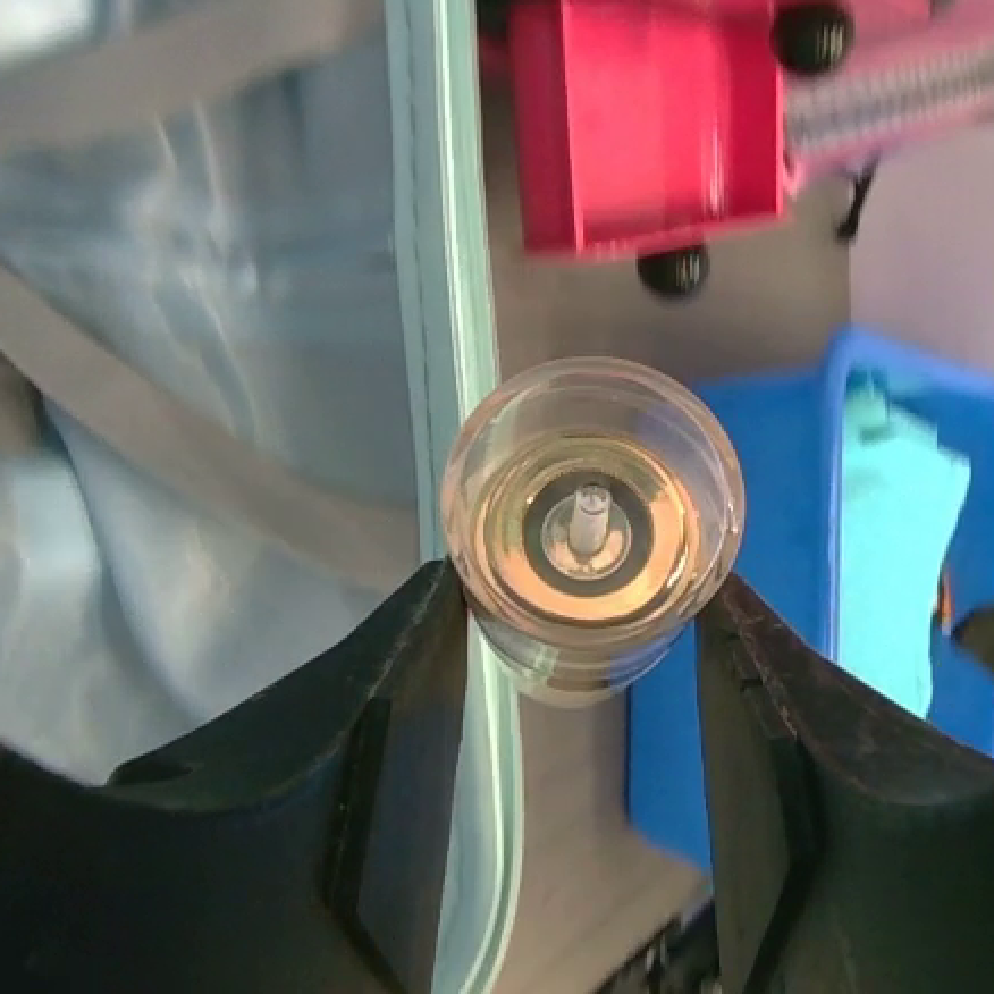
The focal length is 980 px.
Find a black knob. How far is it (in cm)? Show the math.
Position in the image: (815, 23)
Opposite edges: (772, 38), (852, 38)
Span in the image = 852 - 772 = 80 px
True span ≈ 2.7 cm
Distance = focal length * true span / span in the image = 980 * 2.7 / 80 = 33.1 cm
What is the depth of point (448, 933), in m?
0.259
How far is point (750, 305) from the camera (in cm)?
66.1
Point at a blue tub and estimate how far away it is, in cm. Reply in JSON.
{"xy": [781, 409], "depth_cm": 47.1}
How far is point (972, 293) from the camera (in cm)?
78.1
